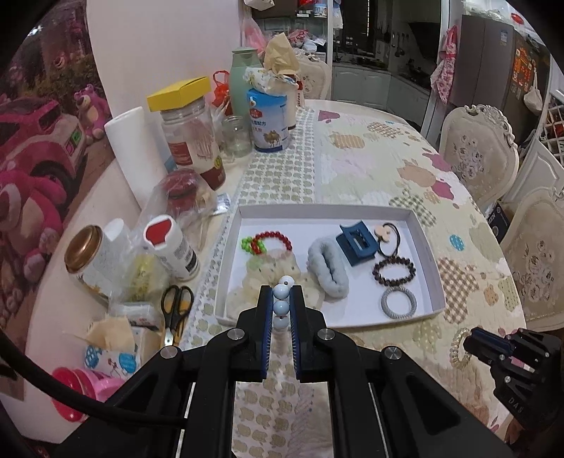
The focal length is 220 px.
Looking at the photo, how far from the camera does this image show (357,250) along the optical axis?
0.315 meters

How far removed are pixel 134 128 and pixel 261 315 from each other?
0.378 meters

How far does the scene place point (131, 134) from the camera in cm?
27.7

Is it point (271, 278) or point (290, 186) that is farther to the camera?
point (290, 186)

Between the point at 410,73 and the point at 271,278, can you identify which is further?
the point at 410,73

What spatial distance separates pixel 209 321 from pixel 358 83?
3449mm

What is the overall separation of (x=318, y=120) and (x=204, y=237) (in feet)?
1.935

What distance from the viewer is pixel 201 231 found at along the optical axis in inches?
15.01

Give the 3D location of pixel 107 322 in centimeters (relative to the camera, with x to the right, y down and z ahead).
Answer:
(-22.4, 11.0, 19.4)

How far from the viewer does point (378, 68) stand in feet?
7.604

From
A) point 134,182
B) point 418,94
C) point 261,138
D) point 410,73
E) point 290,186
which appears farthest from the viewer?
point 410,73

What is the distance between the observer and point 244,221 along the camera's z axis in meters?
0.403

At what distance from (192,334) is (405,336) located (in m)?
0.309

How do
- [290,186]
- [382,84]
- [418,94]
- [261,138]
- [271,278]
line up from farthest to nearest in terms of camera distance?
1. [382,84]
2. [418,94]
3. [261,138]
4. [290,186]
5. [271,278]

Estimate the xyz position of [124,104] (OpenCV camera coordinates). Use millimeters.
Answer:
(-315, -264, 285)

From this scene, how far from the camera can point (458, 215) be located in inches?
15.61

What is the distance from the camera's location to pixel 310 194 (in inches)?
17.52

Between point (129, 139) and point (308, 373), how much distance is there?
0.410m

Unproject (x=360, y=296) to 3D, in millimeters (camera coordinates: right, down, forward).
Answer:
(117, 89, 300)

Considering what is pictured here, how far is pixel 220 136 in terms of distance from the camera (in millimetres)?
523

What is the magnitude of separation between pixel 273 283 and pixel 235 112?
55.8 centimetres

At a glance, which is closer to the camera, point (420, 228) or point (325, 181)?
point (420, 228)

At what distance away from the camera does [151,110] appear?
30.1cm
